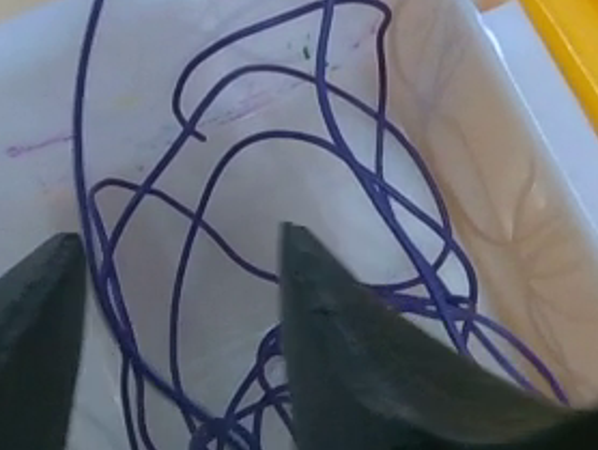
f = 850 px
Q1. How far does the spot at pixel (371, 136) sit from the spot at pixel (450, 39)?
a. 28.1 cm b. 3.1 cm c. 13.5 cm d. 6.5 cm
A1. d.

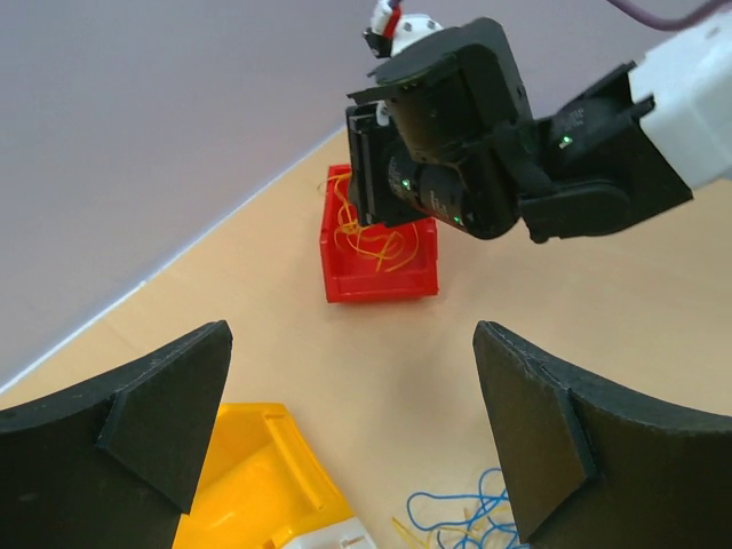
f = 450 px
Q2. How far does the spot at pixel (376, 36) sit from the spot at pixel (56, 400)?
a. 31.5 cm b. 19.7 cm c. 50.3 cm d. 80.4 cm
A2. a.

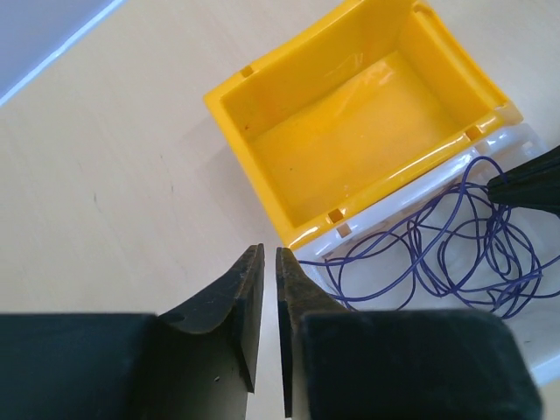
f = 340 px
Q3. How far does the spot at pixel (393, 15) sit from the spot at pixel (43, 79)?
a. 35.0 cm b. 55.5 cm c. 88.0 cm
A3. a.

